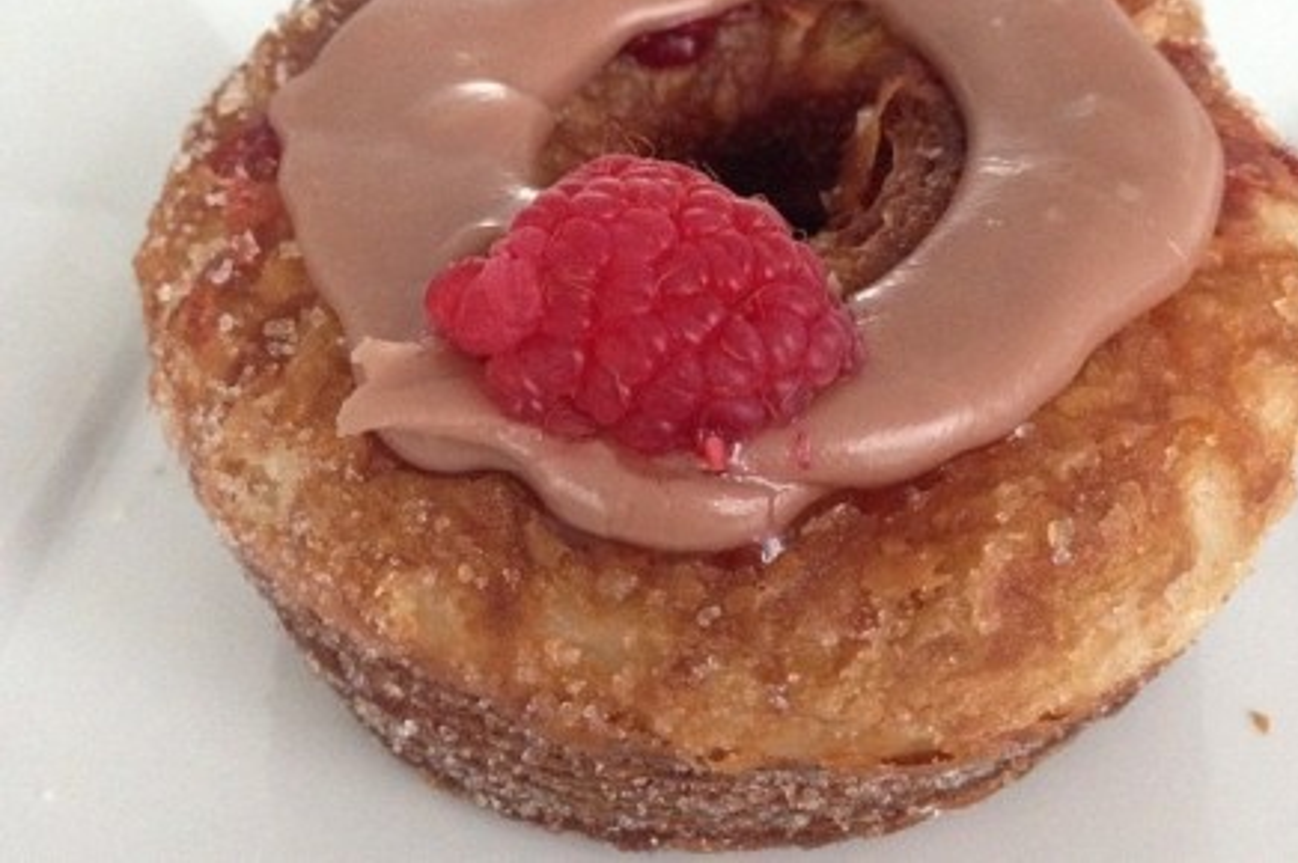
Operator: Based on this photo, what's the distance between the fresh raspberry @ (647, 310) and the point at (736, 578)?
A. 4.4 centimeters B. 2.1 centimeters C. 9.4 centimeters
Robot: B. 2.1 centimeters
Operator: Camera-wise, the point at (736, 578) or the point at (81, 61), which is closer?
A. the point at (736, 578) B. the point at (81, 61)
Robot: A. the point at (736, 578)
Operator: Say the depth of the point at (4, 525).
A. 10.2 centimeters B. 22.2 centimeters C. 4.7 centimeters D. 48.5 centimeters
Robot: B. 22.2 centimeters
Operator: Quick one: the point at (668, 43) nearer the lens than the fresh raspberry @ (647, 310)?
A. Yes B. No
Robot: B. No
